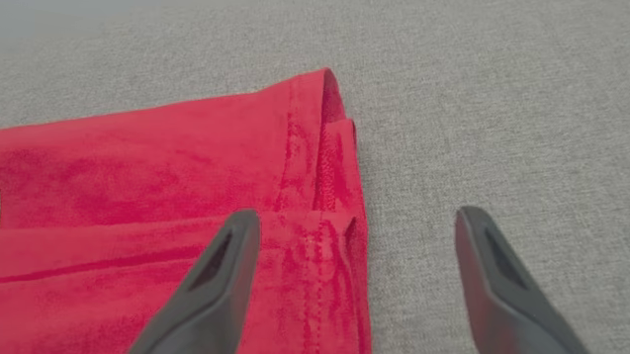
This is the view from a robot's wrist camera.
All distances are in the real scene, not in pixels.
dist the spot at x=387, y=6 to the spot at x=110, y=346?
Around 22.3cm.
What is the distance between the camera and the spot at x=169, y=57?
Around 29.6cm.
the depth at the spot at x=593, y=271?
Around 15.2cm.
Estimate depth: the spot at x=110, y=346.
Around 16.0cm.
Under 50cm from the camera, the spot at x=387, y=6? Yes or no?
Yes.
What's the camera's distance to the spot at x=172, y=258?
Around 17.3cm.
